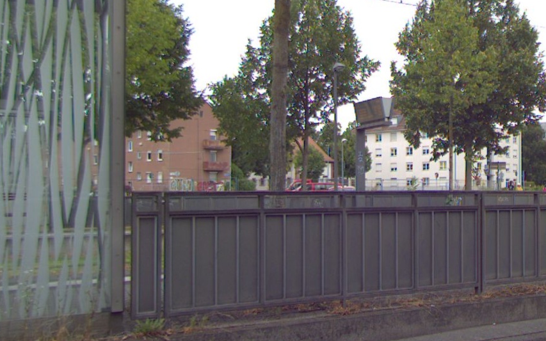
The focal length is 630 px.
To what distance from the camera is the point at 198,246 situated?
4.83 m

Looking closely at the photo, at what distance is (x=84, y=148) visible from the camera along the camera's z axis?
4.58 meters

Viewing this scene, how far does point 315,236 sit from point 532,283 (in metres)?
2.45

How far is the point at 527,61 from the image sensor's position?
3097 centimetres

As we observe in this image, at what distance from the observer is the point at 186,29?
26.8 metres

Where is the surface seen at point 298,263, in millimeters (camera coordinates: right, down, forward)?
(212, 710, 5022)

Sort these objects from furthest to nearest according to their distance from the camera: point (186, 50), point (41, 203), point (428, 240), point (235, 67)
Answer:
point (235, 67), point (186, 50), point (428, 240), point (41, 203)

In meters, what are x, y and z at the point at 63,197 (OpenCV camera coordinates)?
(-1.37, 0.17, 4.58)

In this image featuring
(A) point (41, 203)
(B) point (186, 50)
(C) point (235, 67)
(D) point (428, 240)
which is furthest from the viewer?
(C) point (235, 67)

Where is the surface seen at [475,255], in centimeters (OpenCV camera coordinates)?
(188, 76, 565)

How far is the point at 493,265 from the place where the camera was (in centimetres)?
575

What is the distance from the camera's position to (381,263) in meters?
5.35

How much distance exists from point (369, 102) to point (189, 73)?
432 inches

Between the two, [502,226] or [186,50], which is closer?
[502,226]

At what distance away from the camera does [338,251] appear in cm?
517

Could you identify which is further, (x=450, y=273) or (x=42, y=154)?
(x=450, y=273)

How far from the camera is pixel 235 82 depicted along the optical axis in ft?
99.3

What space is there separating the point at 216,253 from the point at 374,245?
1.33 m

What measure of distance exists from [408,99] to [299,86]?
6.05 m

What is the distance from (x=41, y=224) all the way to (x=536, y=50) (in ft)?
119

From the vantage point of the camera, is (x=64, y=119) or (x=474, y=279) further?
(x=474, y=279)

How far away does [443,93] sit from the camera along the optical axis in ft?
65.7

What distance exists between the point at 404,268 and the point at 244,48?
25792mm
